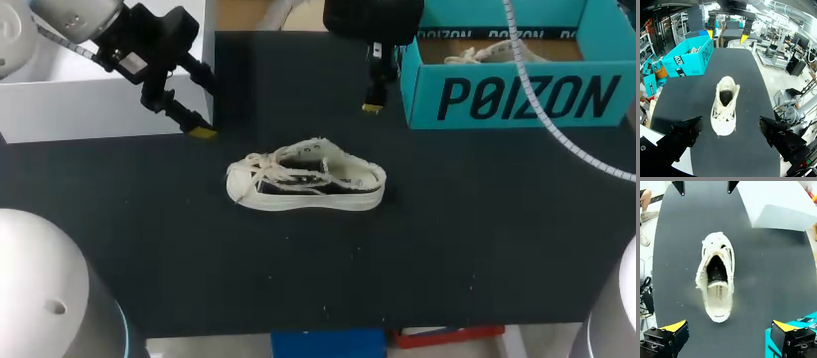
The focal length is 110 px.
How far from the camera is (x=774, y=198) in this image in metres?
0.285

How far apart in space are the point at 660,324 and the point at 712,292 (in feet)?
0.743

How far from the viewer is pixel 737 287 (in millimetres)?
355

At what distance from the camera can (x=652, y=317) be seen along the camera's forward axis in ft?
2.753

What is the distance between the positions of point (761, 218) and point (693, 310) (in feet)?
1.231

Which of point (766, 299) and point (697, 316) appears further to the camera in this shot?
point (766, 299)

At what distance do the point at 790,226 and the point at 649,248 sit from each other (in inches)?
53.20

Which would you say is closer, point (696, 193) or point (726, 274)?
point (726, 274)

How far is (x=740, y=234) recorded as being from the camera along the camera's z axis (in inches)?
15.72

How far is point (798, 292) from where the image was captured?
1.237 feet

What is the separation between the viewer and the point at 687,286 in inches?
13.29

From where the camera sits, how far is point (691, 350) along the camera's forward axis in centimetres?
28.9

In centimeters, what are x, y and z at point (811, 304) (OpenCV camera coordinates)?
(35.9, 13.8, 37.3)

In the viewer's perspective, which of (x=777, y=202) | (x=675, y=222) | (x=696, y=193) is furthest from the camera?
(x=696, y=193)

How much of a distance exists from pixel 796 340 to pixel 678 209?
1.759 ft

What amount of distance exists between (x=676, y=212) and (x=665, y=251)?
0.597 feet

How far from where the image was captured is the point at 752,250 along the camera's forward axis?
1.281 ft

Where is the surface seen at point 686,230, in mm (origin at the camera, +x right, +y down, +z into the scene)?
(-155, -146, 380)

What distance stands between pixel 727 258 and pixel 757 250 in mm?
159

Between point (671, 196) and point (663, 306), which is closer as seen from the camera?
point (663, 306)

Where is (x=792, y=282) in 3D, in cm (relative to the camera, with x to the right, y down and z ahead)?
(24.7, 4.4, 38.2)

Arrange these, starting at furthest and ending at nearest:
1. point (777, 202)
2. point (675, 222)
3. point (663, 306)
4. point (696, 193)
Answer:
point (696, 193) > point (675, 222) > point (663, 306) > point (777, 202)

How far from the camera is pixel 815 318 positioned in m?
0.296
